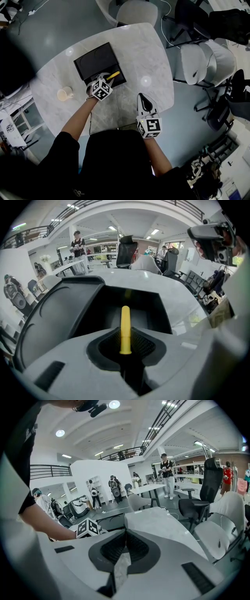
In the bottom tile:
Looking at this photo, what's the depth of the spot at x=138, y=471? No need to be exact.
I'd estimate 5.6 m.
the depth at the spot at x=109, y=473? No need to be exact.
It's 3.4 m away.
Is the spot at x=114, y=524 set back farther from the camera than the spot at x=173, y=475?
no
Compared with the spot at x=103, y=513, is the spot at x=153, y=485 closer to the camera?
yes
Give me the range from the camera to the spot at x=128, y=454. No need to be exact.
It's 4.5 m away.
